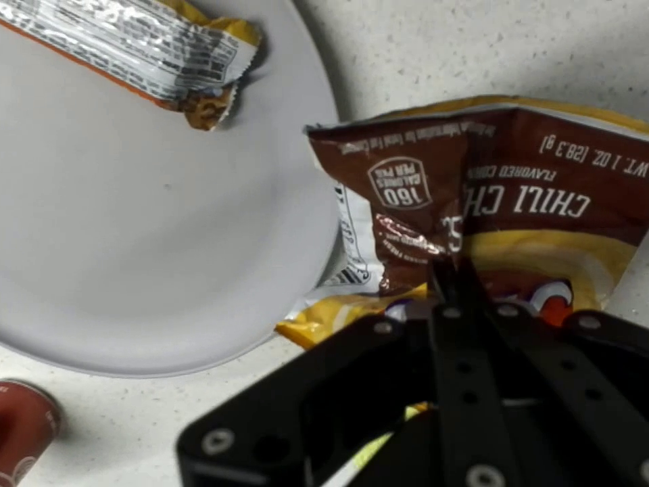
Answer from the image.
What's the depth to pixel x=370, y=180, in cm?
14.8 centimetres.
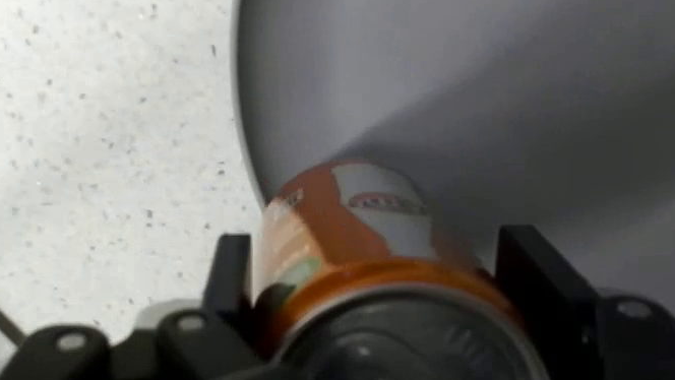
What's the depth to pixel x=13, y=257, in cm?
26.8 centimetres.
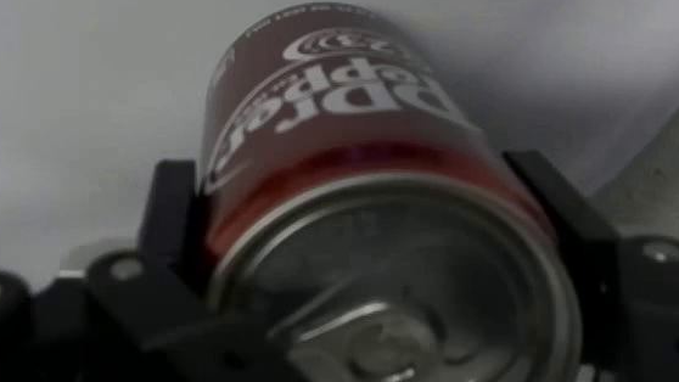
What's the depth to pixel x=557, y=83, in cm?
22.9 centimetres.
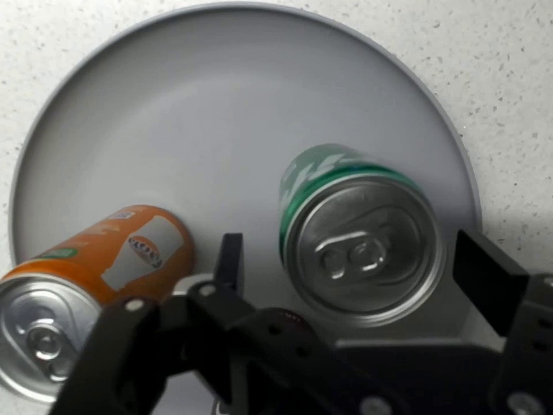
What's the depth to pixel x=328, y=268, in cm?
14.2 centimetres.
